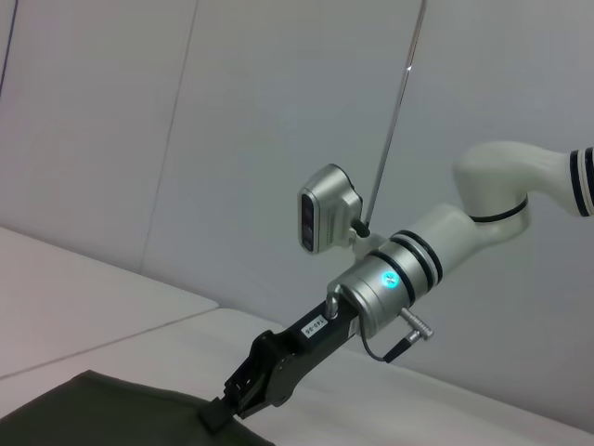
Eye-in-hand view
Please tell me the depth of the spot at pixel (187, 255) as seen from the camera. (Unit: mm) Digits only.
975
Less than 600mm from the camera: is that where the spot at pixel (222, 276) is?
no
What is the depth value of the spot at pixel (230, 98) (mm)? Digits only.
940
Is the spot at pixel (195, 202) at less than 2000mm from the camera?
yes
